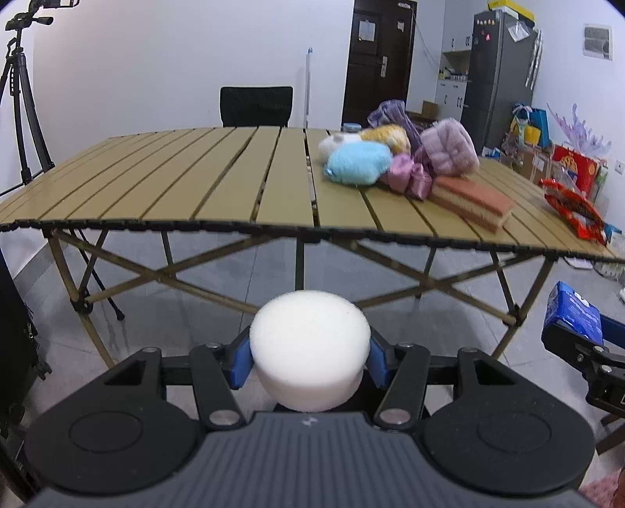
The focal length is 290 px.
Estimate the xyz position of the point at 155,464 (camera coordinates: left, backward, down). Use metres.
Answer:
(0.030, -0.040, 0.038)

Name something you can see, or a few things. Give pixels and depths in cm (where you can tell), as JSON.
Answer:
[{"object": "slatted wooden table", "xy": [195, 188], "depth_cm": 32.3}, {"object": "black chair", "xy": [256, 105], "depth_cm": 125.1}, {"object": "tissue pack", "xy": [572, 315]}, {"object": "tripod", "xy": [27, 92]}, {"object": "brown sponge block", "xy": [472, 201], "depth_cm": 29.7}, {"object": "fridge", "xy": [500, 74], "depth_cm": 183.2}]

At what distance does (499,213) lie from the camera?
0.275m

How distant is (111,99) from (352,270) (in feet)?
6.606

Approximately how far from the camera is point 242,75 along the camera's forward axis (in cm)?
152.2

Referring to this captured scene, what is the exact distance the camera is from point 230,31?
4.406 feet

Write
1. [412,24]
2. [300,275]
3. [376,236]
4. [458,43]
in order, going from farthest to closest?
[412,24]
[458,43]
[300,275]
[376,236]

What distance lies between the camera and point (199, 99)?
1.580m

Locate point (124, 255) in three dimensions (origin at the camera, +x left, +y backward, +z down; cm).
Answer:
(75.4, -100.7, -2.7)

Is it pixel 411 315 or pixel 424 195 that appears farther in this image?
pixel 411 315

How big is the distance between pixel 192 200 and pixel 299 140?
35.6cm

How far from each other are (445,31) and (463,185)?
4372mm

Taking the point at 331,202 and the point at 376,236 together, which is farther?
the point at 331,202

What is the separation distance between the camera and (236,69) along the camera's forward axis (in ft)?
4.904

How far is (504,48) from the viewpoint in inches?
65.69

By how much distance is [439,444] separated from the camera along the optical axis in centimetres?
4.7

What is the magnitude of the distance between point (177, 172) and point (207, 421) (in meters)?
0.392

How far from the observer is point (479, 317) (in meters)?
0.877
